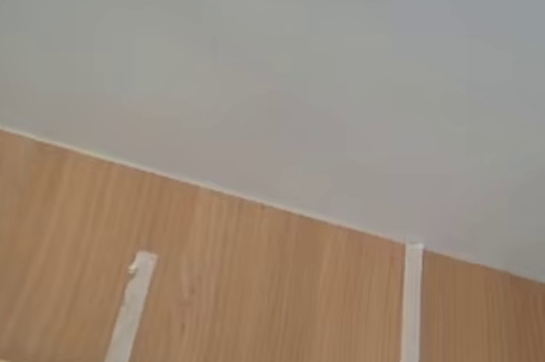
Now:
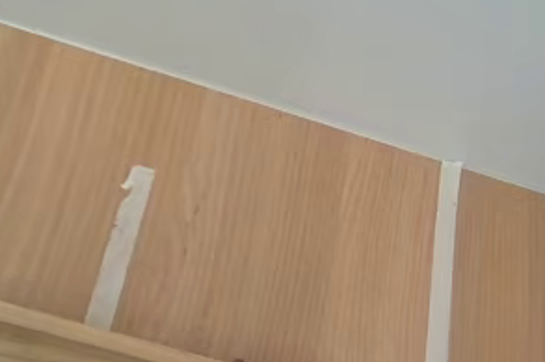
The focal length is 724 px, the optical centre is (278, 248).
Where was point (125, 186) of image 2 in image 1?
[131, 269]
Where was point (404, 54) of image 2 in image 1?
[366, 152]
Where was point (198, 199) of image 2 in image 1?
[194, 280]
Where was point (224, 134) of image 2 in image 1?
[215, 224]
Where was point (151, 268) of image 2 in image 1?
[155, 339]
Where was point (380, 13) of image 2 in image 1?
[343, 120]
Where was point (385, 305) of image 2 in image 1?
out of view
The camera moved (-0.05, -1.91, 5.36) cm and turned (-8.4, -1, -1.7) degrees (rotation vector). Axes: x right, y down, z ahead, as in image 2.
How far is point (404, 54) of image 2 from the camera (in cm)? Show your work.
Match in image 1: (366, 152)
Lens distortion: small
Corrected for the turn = (366, 152) rotated by (8.4, 1, 1.7) degrees = (386, 44)
Disparity in x = 386 - 404 = -18 px
Pixels from centre = 386 - 278 = 108 px
Depth = (focal length · move right - pixels from centre · move ahead) / disparity = (724 · (-0.05) - 108 · 5.36) / (-18) = (-36.2 - 578.88) / (-18) = -615.08 / (-18) = 34.2 cm
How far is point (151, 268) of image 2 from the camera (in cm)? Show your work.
Match in image 1: (155, 339)
Lens distortion: small
Corrected for the turn = (155, 339) rotated by (8.4, 1, 1.7) degrees = (168, 229)
Disparity in y = 229 - 268 = -39 px
Pixels from centre = 229 - 248 = -19 px
Depth = (focal length · move down - pixels from centre · move ahead) / disparity = (724 · (-1.91) - (-19) · 5.36) / (-39) = (-1382.84 - (-101.84)) / (-39) = -1281 / (-39) = 32.8 cm
